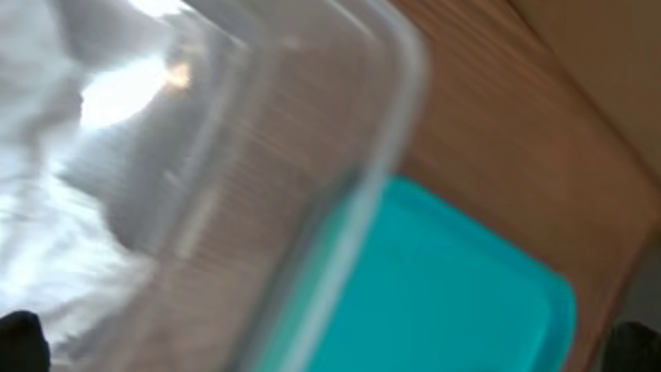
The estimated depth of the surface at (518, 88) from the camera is 408 mm.
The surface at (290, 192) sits 304 mm from the camera.
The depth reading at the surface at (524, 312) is 472 mm.
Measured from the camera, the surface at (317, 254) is 321 mm away.
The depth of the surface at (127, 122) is 244 mm.
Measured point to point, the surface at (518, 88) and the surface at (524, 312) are 182 mm apart.
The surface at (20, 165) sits 200 mm from the camera.
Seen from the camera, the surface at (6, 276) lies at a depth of 210 mm.
